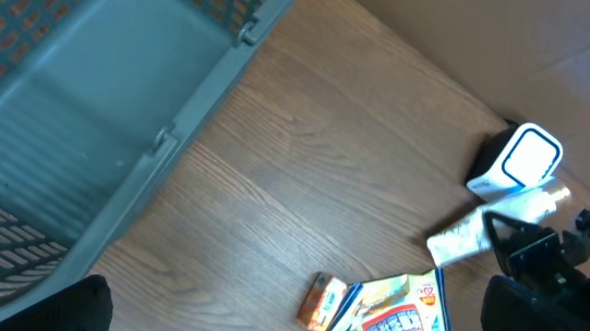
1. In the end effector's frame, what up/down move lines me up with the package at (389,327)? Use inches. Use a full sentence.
For the arm to point straight at the package at (389,327), its up/down shift in the gripper frame is 13.1 in down.
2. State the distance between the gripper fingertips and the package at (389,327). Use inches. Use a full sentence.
The gap between the jaw tips and the package at (389,327) is about 17.6 in.
